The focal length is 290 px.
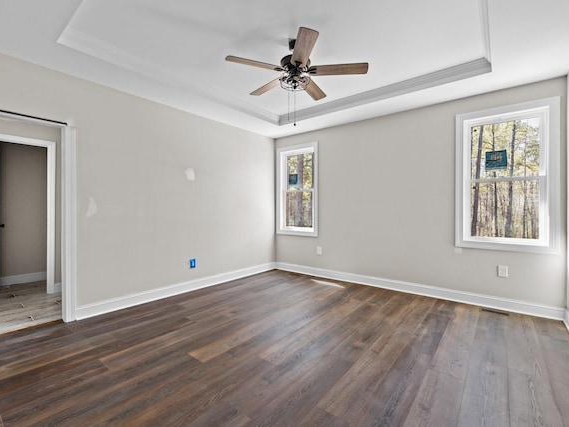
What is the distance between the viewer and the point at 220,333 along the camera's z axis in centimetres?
273

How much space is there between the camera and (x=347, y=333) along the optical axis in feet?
8.98

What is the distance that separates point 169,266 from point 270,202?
2.29 meters

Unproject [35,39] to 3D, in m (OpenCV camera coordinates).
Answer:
(-2.09, -1.46, 2.38)

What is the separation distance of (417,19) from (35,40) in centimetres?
317

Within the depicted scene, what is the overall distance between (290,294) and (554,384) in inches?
103

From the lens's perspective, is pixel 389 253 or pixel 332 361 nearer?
pixel 332 361

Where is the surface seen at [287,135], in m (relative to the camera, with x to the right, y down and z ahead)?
(0.05, -1.45, 5.35)

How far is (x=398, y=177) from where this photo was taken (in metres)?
4.13

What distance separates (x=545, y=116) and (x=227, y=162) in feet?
13.3

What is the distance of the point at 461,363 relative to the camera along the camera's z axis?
223cm

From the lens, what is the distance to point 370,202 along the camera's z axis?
442 centimetres

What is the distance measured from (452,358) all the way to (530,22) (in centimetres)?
263

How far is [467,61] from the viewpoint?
3.01m

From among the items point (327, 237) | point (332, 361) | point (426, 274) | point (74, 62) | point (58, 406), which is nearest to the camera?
point (58, 406)

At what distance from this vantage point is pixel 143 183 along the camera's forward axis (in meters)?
3.58

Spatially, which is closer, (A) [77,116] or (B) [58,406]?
(B) [58,406]

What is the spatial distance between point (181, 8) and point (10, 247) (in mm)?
4586

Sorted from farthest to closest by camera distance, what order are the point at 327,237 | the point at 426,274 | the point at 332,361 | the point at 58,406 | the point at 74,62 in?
the point at 327,237
the point at 426,274
the point at 74,62
the point at 332,361
the point at 58,406

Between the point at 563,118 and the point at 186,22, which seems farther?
the point at 563,118

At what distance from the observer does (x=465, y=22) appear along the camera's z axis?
2.38 meters

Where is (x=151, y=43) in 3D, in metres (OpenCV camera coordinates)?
(-1.23, -1.57, 2.63)

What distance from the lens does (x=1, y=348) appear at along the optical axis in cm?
239
